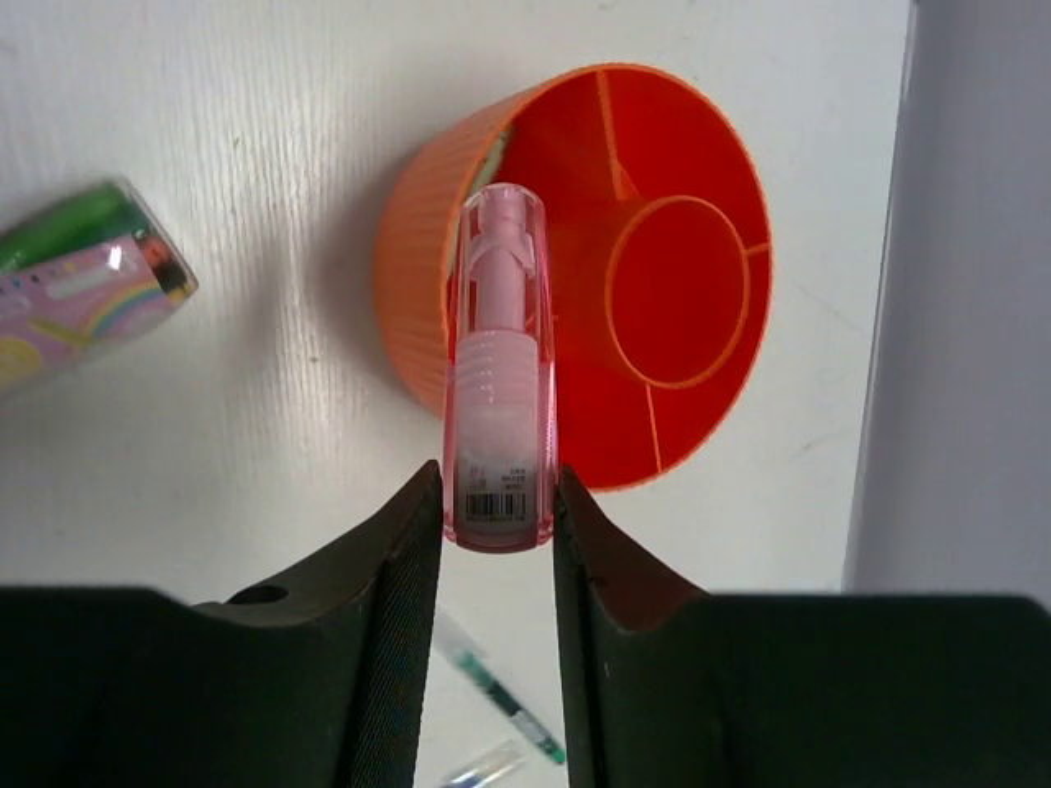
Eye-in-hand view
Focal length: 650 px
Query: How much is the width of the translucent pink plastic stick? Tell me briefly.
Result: Looks like 2.3 centimeters.
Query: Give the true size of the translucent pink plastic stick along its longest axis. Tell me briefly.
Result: Estimated 8.5 centimeters.
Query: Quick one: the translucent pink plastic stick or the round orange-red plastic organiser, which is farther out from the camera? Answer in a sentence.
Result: I'd go with the round orange-red plastic organiser.
